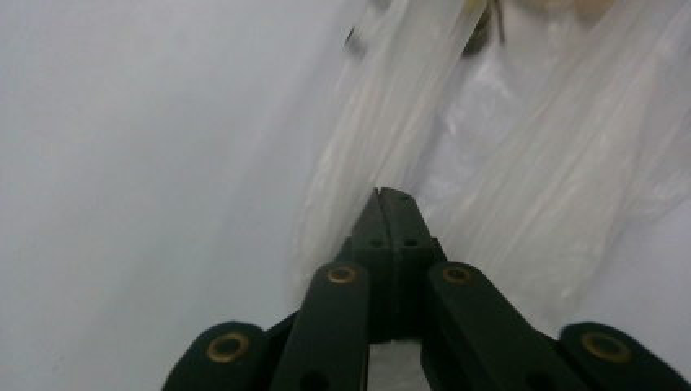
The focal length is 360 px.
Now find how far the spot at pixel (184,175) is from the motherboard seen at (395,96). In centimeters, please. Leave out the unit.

no motherboard visible

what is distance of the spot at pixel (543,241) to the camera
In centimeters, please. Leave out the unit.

13.0

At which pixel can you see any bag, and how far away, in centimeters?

(489,188), 13.5 cm

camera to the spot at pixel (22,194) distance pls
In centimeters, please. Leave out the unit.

13.2

